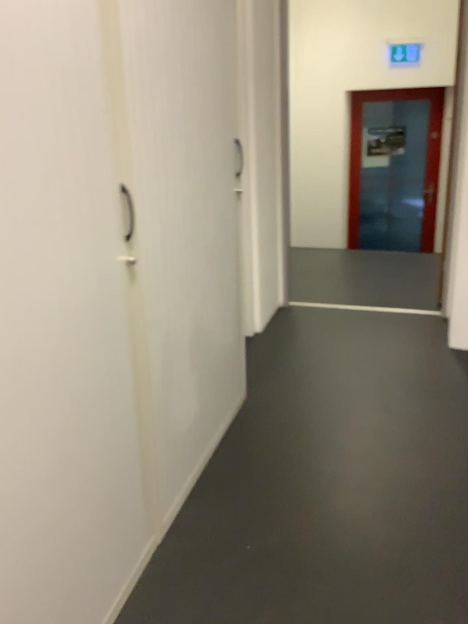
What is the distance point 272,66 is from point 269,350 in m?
1.49

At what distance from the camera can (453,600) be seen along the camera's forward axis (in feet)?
6.18

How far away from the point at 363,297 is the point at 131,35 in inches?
110

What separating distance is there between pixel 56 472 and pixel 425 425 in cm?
172

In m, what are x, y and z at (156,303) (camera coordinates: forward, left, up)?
(2.06, 0.24, 0.03)

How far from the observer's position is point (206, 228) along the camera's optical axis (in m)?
2.51

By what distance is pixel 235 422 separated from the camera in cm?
287

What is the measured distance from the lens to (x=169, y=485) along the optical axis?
2.27m

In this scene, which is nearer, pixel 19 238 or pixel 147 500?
pixel 19 238

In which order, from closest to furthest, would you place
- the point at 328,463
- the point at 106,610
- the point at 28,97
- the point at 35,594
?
1. the point at 28,97
2. the point at 35,594
3. the point at 106,610
4. the point at 328,463

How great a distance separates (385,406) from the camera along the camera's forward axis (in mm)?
2931

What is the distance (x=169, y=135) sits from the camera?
205 centimetres

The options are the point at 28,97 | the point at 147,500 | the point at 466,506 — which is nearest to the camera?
the point at 28,97

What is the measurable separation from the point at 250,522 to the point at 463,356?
5.29 ft

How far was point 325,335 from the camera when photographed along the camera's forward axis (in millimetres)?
3710

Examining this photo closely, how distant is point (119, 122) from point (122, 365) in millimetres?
646

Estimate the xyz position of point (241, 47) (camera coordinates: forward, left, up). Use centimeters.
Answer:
(321, -4, 127)

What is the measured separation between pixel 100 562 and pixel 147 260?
2.75 feet

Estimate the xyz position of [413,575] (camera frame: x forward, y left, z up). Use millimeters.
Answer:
(1980, -525, -771)

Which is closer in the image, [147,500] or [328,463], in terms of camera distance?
[147,500]

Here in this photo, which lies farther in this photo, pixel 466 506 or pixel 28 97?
pixel 466 506

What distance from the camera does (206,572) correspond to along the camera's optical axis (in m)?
2.03

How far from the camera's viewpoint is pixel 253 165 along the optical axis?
3.50 metres
